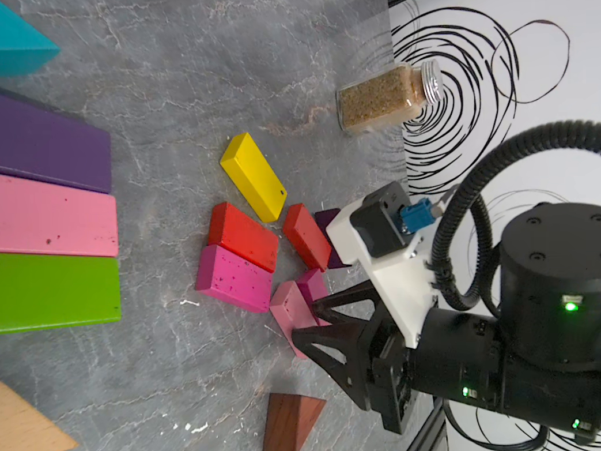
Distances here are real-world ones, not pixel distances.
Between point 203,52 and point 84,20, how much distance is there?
0.090 m

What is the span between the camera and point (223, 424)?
249 mm

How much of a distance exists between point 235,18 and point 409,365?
0.288m

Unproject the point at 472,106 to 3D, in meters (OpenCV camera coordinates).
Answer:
(0.311, -0.195, 0.717)

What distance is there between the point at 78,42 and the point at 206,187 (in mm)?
102

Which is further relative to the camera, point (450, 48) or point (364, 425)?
point (450, 48)

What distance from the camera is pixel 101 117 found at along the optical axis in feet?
0.707

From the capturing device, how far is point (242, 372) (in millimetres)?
273

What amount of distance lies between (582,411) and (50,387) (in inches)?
10.48

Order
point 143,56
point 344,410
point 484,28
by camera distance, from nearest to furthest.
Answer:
1. point 143,56
2. point 344,410
3. point 484,28

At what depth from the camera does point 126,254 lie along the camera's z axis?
21.2 centimetres

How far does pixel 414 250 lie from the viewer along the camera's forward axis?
23.0 centimetres

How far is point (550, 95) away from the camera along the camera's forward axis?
0.656 metres

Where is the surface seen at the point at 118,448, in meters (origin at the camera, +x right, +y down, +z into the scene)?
(-0.092, 0.107, 0.188)

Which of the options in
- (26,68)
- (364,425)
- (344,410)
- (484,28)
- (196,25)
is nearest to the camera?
(26,68)

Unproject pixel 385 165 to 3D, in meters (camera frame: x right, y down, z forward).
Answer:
(0.131, -0.082, 0.607)

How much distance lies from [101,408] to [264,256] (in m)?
0.143

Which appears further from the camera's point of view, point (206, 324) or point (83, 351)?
point (206, 324)

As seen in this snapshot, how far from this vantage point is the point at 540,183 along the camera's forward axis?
655mm

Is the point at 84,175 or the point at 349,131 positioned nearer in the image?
the point at 84,175

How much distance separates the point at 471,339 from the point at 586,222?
0.292ft

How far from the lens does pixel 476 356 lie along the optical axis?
0.227m

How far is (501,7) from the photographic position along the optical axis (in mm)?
703
